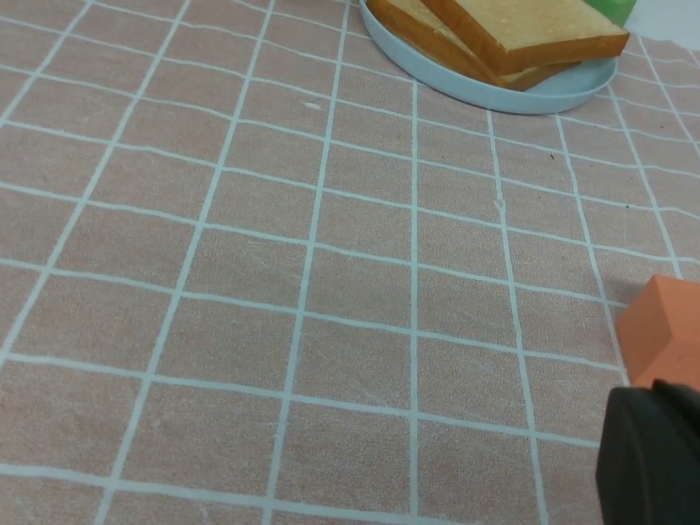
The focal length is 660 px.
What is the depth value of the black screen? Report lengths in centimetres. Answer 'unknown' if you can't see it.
unknown
